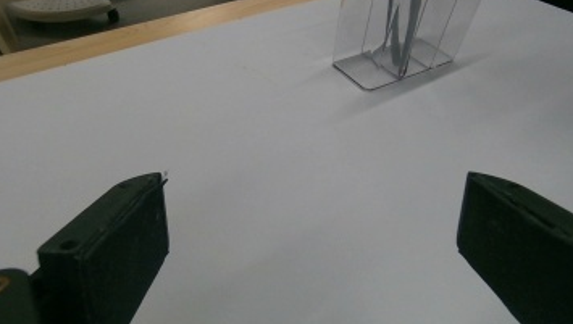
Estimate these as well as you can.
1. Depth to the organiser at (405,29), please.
about 301 millimetres
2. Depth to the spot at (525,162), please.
about 278 millimetres
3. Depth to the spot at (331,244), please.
about 218 millimetres
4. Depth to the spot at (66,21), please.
about 1646 millimetres
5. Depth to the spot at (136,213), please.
about 76 millimetres
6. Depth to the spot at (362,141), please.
about 286 millimetres
